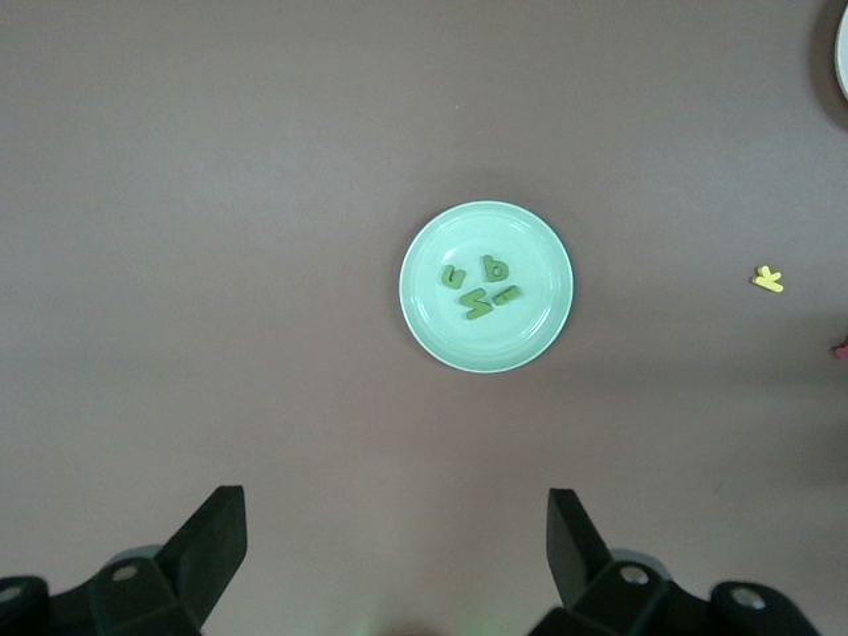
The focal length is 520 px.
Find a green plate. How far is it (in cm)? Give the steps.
Pixel: (517, 338)
Edges: (401, 278), (571, 295)
Span in the image = √((571 - 401)² + (295 - 278)²) = 171 px
Physical span ≈ 19.8 cm
Depth = focal length × physical span / span in the image = 520 × 19.8 / 171 = 60.2 cm
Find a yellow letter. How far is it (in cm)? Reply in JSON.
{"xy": [767, 278], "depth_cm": 59.3}
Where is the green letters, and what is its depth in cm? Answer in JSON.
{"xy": [477, 305], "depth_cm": 61.6}
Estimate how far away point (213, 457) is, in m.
0.680
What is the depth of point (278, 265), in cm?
63.0
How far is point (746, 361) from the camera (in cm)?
61.8
